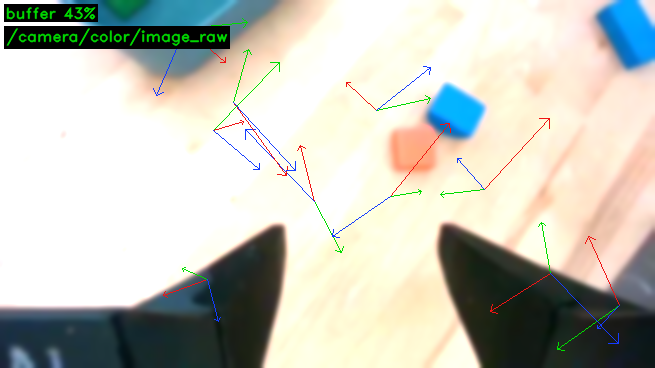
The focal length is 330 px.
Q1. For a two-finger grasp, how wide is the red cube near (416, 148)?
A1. 0.031 meters

